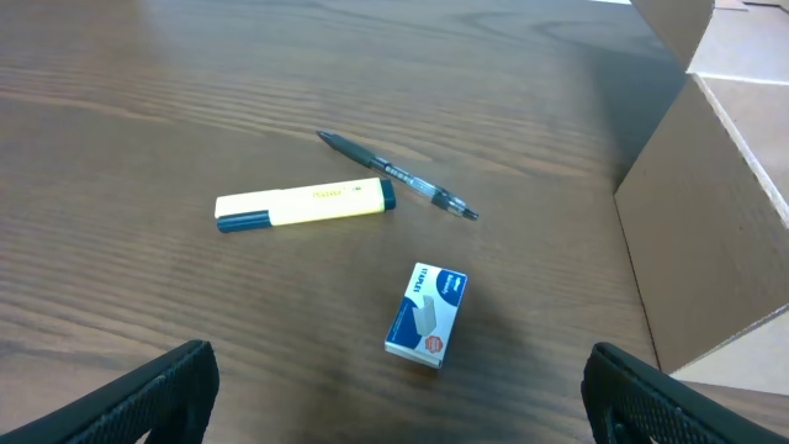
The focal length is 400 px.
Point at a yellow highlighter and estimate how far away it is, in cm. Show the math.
Location: (303, 202)
Edge pixels: (215, 215), (392, 193)
Size in pixels = sqrt((392 - 215)^2 + (215 - 193)^2) = 178 px
Physical size: about 11.5 cm
Distance = focal length * physical size / size in pixels = 400 * 11.5 / 178 = 25.8 cm
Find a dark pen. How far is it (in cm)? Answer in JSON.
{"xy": [397, 175], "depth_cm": 29.3}
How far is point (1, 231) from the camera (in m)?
0.259
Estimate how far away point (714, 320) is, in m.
0.179
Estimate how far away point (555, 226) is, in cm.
27.3
